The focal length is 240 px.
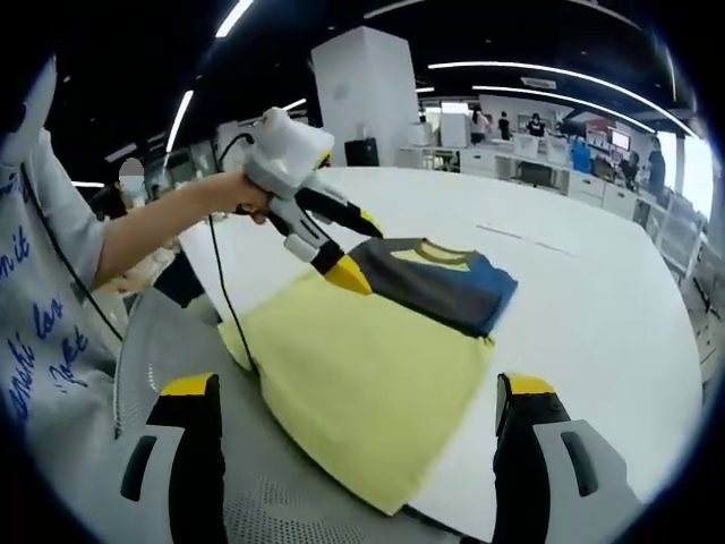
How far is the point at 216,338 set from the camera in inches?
13.38

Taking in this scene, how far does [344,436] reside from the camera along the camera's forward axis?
0.668 ft

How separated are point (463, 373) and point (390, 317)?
0.445 ft

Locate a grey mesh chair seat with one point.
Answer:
[283,487]

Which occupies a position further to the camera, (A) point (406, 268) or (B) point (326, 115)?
(B) point (326, 115)

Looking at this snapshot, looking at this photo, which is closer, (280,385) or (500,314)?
(280,385)

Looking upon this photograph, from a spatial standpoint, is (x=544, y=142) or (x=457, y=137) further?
(x=457, y=137)

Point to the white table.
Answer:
(589, 306)

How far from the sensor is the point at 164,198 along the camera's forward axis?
0.649 ft

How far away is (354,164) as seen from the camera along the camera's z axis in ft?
9.114

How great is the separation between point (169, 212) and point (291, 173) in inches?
5.98

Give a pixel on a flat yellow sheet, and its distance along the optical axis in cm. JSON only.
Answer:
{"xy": [363, 374], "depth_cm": 26.9}

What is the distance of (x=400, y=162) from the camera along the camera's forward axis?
2.910 m

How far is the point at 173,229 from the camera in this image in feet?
0.698

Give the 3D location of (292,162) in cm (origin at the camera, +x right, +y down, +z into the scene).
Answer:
(-5.8, -9.9, 19.4)

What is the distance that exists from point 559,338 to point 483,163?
230.1 cm

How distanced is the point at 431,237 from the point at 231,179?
445mm

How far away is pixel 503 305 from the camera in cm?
31.2

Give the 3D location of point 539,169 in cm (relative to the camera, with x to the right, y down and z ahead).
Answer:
(231.0, -131.9, 218.6)

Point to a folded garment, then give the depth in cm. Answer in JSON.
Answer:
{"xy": [436, 278], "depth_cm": 39.4}

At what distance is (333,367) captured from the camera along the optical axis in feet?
0.924
